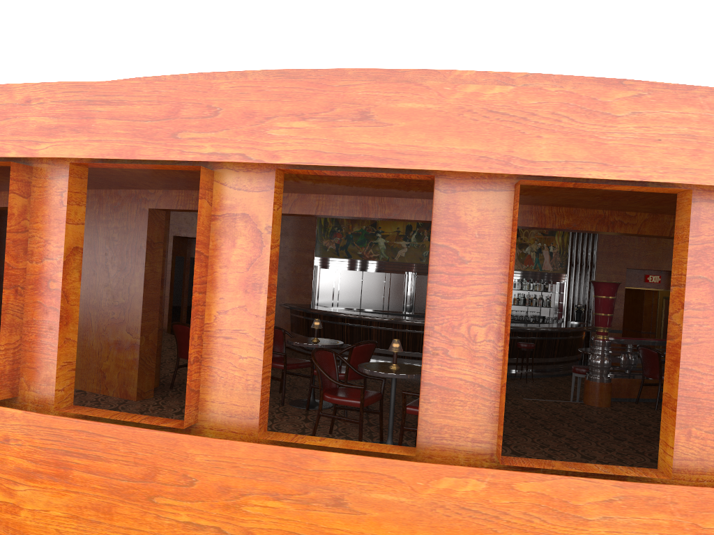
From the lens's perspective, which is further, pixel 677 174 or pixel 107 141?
pixel 107 141

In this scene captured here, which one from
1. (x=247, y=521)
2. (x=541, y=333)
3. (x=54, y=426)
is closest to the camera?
(x=247, y=521)

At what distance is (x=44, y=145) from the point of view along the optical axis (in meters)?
3.55

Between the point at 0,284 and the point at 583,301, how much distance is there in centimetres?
1324

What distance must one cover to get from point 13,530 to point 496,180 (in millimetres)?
3384

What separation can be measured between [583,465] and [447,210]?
150 cm

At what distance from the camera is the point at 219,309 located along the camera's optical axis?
350 centimetres

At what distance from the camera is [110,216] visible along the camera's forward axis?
6773 millimetres

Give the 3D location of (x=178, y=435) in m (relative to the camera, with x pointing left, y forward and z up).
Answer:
(0.96, 3.32, -0.85)

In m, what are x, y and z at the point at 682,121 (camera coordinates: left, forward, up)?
(-1.58, 2.99, 0.75)

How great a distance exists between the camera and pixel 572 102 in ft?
9.93

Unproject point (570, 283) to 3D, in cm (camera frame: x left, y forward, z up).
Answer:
(-526, 1526, -18)

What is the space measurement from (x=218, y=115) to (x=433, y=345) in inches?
65.9

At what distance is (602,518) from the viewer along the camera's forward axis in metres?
3.02

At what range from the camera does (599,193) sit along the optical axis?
4.67 metres

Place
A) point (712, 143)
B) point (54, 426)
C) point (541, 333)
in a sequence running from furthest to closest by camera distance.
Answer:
point (541, 333)
point (54, 426)
point (712, 143)

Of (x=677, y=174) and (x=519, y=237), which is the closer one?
(x=677, y=174)

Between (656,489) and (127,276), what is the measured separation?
17.9ft

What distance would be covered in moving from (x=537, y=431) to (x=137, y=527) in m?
4.34

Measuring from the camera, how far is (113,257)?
6742 millimetres

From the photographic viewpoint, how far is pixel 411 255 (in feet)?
50.0

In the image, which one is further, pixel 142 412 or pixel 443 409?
pixel 142 412

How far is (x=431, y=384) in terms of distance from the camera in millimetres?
3307
